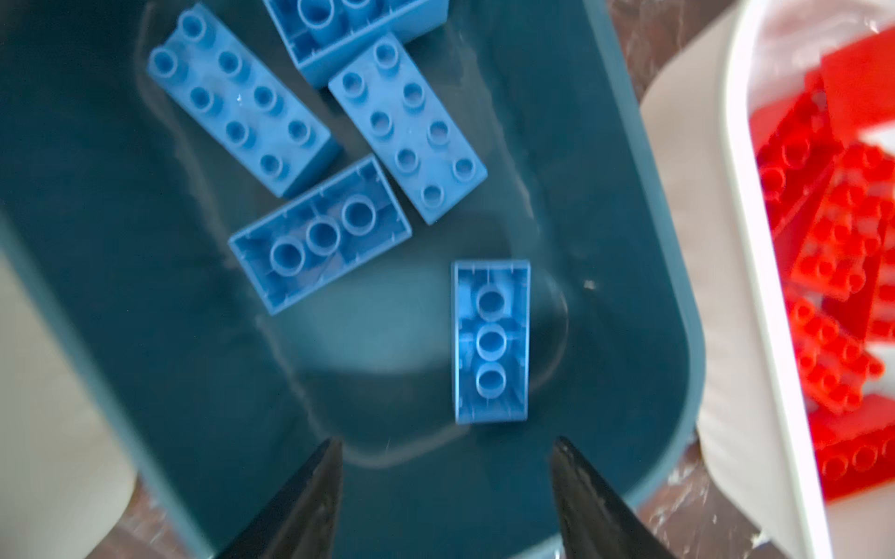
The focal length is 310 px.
Prompt: The teal tub seen at (644, 271) sits on which side of the fingers, left or right?
Response: right

Prompt: How far is the teal tub seen at (644, 271) from where the picture was taken? (in cm) Roughly is fine.
Response: 10 centimeters

